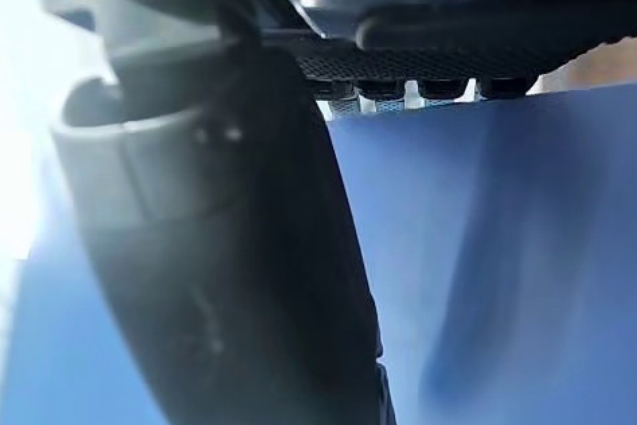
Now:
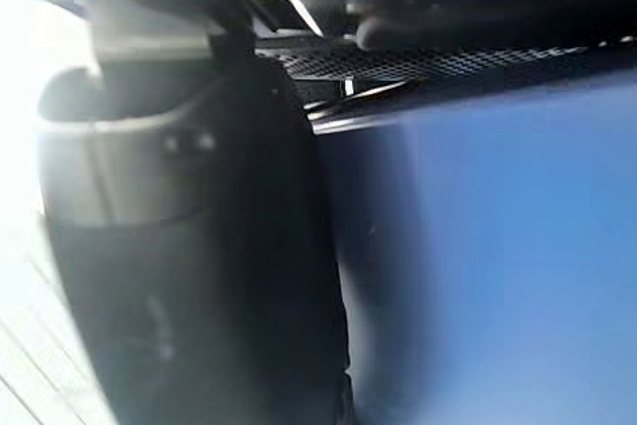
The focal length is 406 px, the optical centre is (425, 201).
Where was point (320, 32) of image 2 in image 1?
on the gripper
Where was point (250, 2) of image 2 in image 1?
on the gripper
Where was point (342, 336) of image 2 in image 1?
on the gripper
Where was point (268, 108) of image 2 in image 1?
on the gripper
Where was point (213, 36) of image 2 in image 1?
on the gripper
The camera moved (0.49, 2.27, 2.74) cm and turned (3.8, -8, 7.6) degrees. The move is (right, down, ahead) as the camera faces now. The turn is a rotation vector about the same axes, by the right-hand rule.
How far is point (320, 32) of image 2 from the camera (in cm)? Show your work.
In image 1: it moves with the camera, so can't triangulate
Depth by eye ≈ 7.8 cm
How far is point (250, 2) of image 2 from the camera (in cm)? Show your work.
In image 1: it moves with the camera, so can't triangulate
Depth by eye ≈ 6.6 cm
